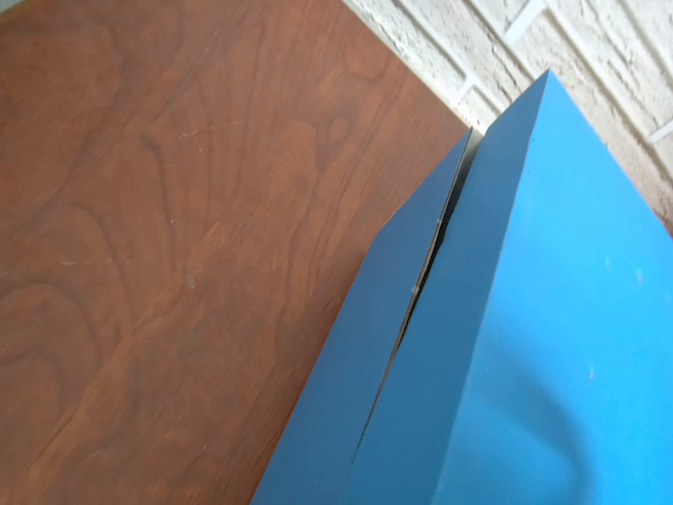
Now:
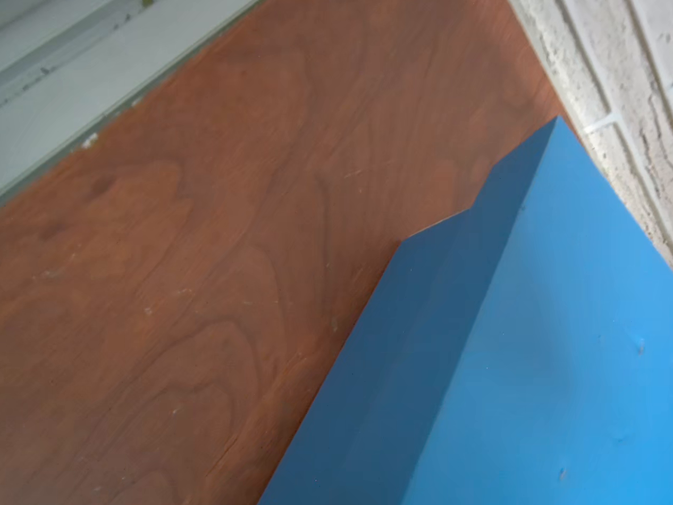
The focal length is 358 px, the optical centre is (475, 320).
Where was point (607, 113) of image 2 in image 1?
[464, 79]
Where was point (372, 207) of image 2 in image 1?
[219, 165]
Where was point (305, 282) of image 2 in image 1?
[146, 239]
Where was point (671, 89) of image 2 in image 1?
[505, 34]
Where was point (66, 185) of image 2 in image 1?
out of view
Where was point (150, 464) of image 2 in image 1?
out of view
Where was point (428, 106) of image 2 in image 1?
[268, 75]
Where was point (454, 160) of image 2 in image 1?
[310, 122]
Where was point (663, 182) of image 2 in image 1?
hidden
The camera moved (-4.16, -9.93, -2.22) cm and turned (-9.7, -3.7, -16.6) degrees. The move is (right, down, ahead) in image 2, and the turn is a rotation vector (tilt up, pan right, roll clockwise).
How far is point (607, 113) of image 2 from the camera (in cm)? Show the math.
Same point in image 1: (464, 79)
Lens distortion: small, but non-square pixels can throw off triangulation
Depth by eye ≈ 35.5 cm
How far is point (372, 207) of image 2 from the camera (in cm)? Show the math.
Same point in image 1: (219, 165)
Lens distortion: small, but non-square pixels can throw off triangulation
Depth by eye ≈ 23.4 cm
